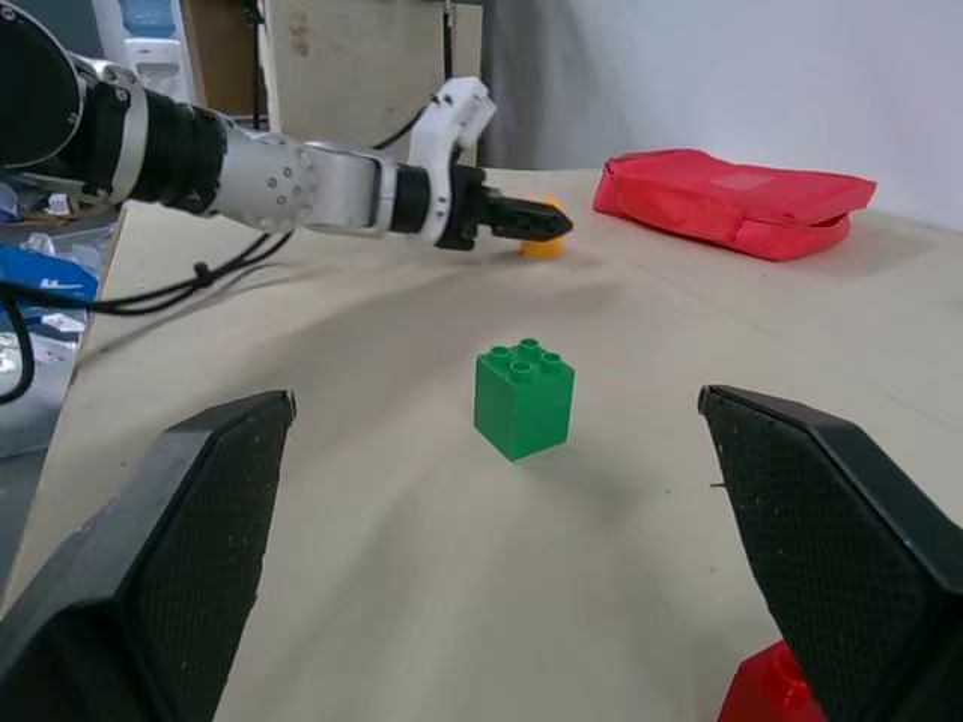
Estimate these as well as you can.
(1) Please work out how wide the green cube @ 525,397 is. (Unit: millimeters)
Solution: 44 millimeters.
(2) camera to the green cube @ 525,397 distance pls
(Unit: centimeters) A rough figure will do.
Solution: 25 centimeters.
